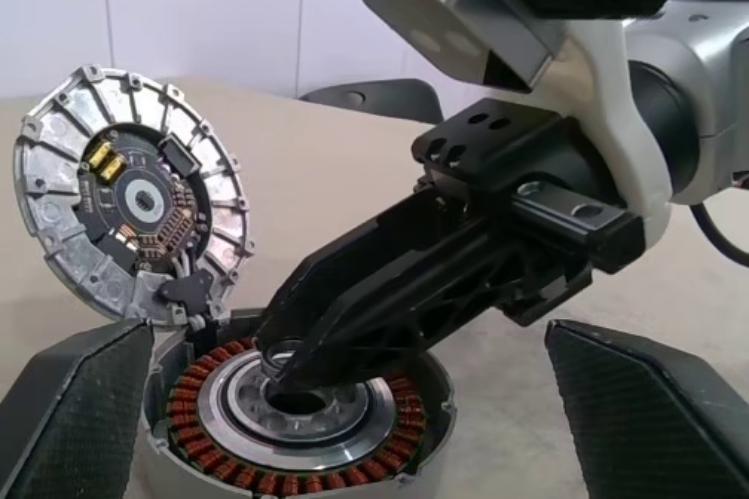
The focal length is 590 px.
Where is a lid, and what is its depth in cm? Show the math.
Position in the image: (134, 205)
Endpoints: (46, 98), (225, 308)
Apparent size = √((225 − 46)² + (308 − 98)²) = 276 px
Physical size ≈ 8.6 cm
Distance = focal length × physical size / apparent size = 590 × 8.6 / 276 = 18.4 cm
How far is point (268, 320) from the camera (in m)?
0.18
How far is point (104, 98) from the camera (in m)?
0.18
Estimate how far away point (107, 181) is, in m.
0.18
